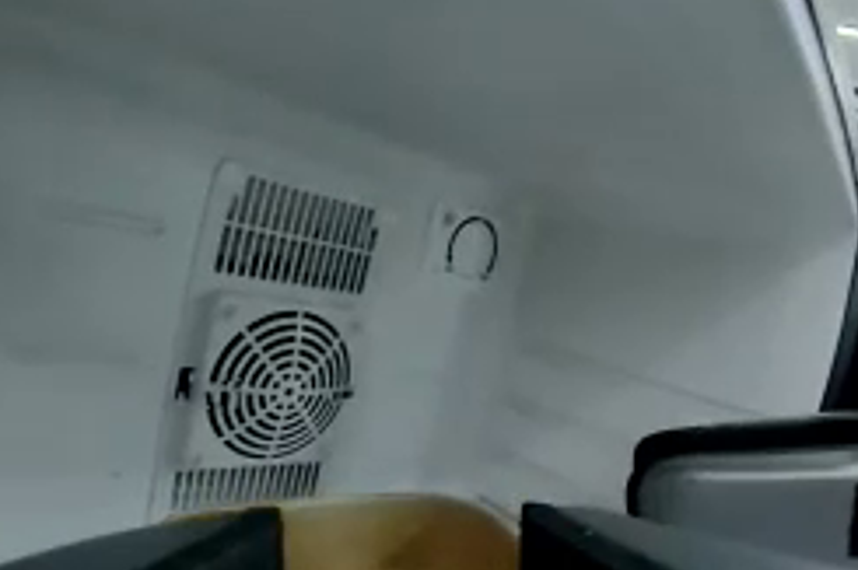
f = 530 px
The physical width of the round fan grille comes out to 3.2 inches.
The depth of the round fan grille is 9.9 inches.
